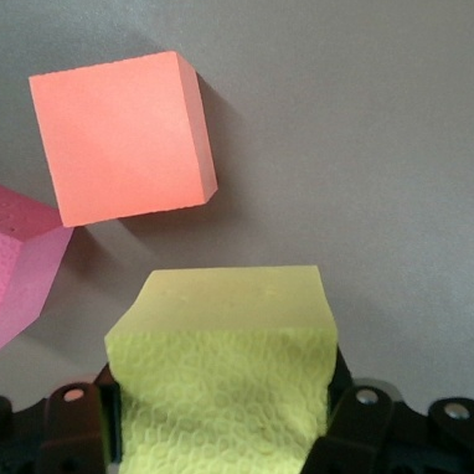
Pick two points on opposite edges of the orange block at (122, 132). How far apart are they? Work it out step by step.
Real span ≈ 6.0 cm
Edges: (110, 63), (137, 213)
Span in pixels = √((137 - 110)² + (213 - 63)²) = 152 px
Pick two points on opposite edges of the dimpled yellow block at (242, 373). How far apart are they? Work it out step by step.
Real span ≈ 5.7 cm
Edges: (115, 378), (332, 371)
Span in pixels = √((332 - 115)² + (378 - 371)²) = 217 px
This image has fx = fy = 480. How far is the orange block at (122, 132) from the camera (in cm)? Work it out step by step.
Depth = focal length · real span / span in pixels = 480 · 6.0 / 152 = 18.9 cm
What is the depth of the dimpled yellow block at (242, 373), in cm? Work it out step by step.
Depth = focal length · real span / span in pixels = 480 · 5.7 / 217 = 12.6 cm
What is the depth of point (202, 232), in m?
0.26
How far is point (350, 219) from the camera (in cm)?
25.4
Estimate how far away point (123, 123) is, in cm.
19.1
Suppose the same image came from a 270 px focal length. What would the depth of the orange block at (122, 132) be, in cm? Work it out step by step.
Depth = focal length · real span / span in pixels = 270 · 6.0 / 152 = 10.7 cm
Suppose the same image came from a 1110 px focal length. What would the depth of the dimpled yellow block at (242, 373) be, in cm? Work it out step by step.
Depth = focal length · real span / span in pixels = 1110 · 5.7 / 217 = 29.2 cm
